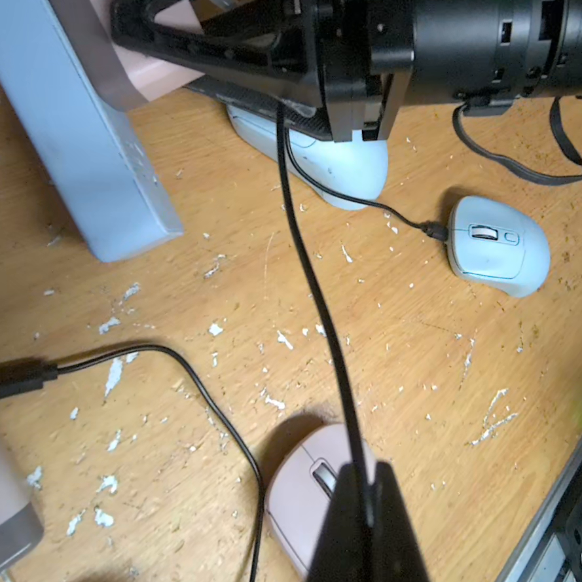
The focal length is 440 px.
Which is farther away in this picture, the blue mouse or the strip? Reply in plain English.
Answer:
In this photo, of the blue mouse and the strip, the more distant one is the blue mouse.
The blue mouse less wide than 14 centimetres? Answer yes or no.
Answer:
yes
